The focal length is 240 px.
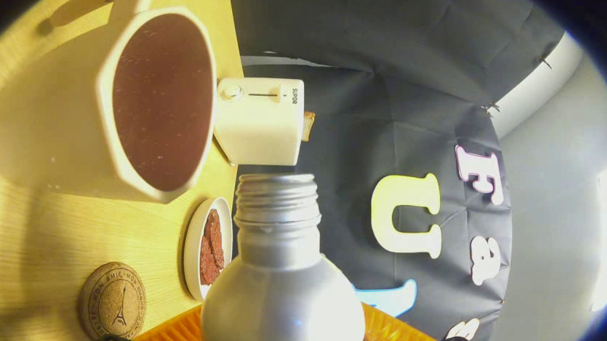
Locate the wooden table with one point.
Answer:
(31, 238)

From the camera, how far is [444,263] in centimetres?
71.3

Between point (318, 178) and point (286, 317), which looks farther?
point (318, 178)

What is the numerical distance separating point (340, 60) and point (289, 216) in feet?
3.378

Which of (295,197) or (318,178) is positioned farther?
(318,178)

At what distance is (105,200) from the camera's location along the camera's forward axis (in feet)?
0.488

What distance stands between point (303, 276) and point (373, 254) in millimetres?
687

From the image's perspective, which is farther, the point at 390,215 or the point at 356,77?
the point at 356,77

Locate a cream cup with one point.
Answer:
(119, 108)

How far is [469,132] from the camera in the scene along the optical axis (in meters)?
1.024

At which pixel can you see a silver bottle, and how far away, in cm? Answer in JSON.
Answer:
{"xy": [280, 298], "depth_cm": 6.7}

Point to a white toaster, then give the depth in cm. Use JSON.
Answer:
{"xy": [258, 121], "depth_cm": 35.0}

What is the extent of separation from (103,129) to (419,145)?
3.287 feet

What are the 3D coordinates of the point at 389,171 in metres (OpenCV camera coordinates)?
(0.300, -0.003, 0.808)

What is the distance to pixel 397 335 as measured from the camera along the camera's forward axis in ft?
0.252

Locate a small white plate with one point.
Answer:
[200,247]

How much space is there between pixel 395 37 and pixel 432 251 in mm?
948

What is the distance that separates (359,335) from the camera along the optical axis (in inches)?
2.81

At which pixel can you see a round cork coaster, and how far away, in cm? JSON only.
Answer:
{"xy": [112, 300], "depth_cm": 11.8}

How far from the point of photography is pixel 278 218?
0.252 ft

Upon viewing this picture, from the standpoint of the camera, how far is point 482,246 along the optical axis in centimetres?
78.6

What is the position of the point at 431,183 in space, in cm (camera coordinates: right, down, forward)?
(49.0, 3.9, 82.7)

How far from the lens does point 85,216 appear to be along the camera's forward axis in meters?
0.120
